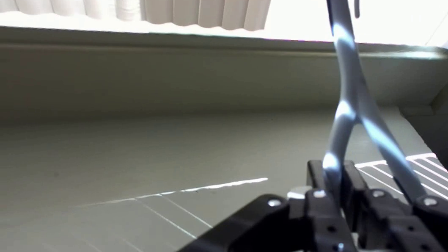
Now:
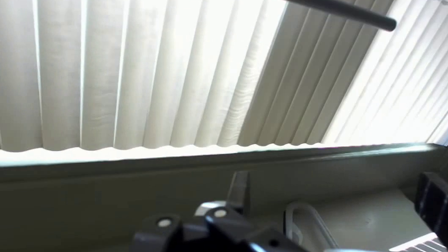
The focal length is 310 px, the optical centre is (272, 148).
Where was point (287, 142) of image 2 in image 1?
[217, 25]
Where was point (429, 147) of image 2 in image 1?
[437, 54]
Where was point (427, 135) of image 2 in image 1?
[428, 36]
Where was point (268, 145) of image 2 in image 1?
[190, 25]
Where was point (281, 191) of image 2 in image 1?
[223, 88]
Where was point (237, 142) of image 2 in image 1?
[142, 15]
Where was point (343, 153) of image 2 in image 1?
[303, 50]
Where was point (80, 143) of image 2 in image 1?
out of view
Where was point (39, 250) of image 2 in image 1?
out of view
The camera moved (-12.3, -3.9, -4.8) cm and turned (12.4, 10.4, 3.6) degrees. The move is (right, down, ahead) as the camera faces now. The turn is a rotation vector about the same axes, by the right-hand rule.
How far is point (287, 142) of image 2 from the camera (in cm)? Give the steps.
Same point in image 1: (217, 25)
Lens distortion: small
Corrected for the turn = (217, 25) rotated by (-12.4, -10.4, -3.6) degrees = (156, 99)
Shift in x = 156 - 287 = -131 px
Pixels from centre = 156 - 272 = -116 px
Depth = (focal length · move right - pixels from centre · move ahead) / shift = (310 · (-12.3) - (-116) · (-4.8)) / (-131) = (-3813 - 556.8) / (-131) = -4369.8 / (-131) = 33.4 cm
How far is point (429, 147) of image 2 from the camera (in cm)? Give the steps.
Same point in image 1: (437, 54)
Lens distortion: small
Corrected for the turn = (437, 54) rotated by (-12.4, -10.4, -3.6) degrees = (362, 121)
Shift in x = 362 - 429 = -67 px
Pixels from centre = 362 - 272 = 90 px
Depth = (focal length · move right - pixels from centre · move ahead) / shift = (310 · (-12.3) - 90 · (-4.8)) / (-67) = (-3813 - (-432)) / (-67) = -3381 / (-67) = 50.5 cm
